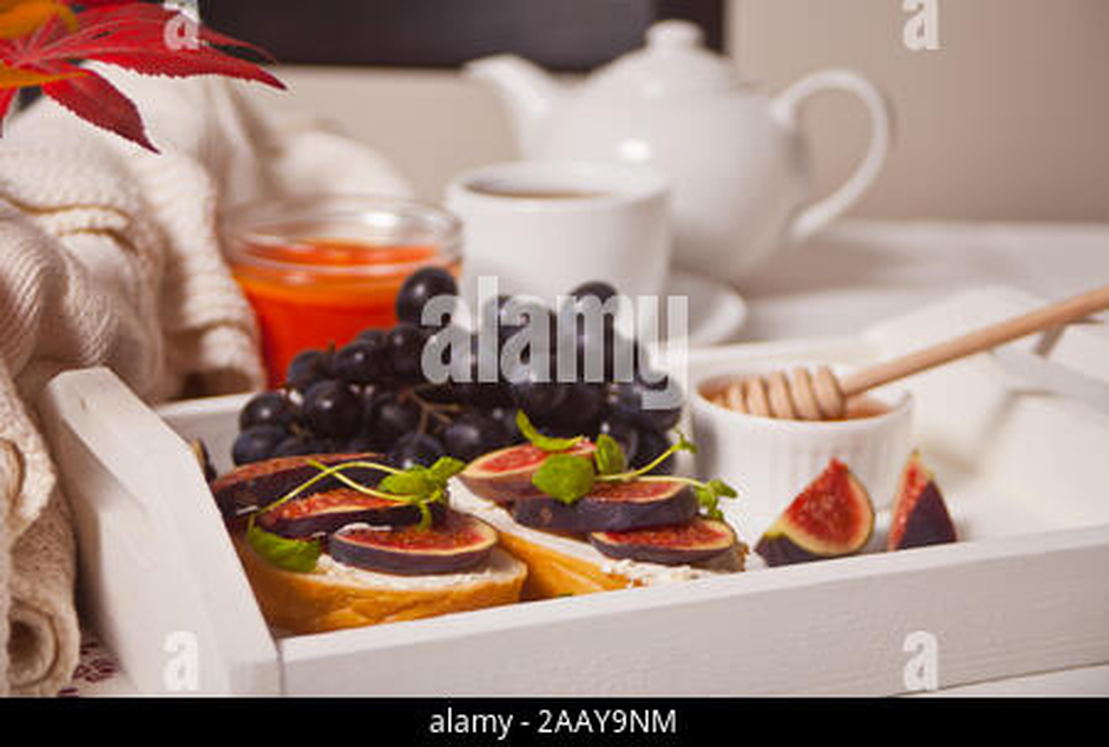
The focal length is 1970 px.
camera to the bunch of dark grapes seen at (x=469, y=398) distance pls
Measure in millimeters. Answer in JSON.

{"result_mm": 716}

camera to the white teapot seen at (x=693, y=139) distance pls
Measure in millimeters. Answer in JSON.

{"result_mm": 1001}

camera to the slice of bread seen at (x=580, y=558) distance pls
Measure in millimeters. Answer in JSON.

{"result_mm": 622}

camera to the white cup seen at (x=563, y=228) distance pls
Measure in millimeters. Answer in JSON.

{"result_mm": 903}

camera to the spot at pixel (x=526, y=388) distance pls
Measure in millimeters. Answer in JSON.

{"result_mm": 701}

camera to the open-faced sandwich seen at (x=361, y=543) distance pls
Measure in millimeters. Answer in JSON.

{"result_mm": 609}

